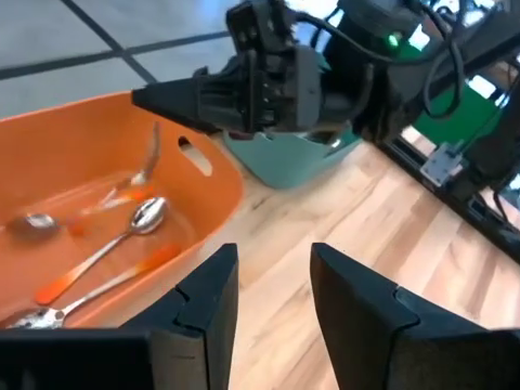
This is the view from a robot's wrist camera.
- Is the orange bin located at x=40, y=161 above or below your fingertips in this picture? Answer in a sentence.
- The orange bin located at x=40, y=161 appears above the fingertips in the picture.
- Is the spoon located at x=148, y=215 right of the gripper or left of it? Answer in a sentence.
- In the photo, the spoon located at x=148, y=215 is found to the left of the gripper.
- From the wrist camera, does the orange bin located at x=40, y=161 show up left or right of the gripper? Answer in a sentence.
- Compared with the jaws, the orange bin located at x=40, y=161 is off to the left.
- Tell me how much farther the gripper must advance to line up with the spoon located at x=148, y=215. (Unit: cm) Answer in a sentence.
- Measured along the approach axis, the fingertips are short of the spoon located at x=148, y=215 by 28.5 centimeters.
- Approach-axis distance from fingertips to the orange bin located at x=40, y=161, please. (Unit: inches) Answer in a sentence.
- In the pointing direction, the distance still to close between the jaws and the orange bin located at x=40, y=161 is 9.8 inches.
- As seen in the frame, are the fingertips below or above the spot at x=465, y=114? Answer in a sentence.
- In the frame, the fingertips are below the spot at x=465, y=114.
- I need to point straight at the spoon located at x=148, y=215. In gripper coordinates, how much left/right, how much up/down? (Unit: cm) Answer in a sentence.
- The in-plane displacement from the gripper axis to the spoon located at x=148, y=215 amounts to 12.2 centimeters left and 10.4 centimeters down.
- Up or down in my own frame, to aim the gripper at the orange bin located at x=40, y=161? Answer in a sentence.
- To aim directly at the orange bin located at x=40, y=161, the end effector must shift, in its own frame, down.
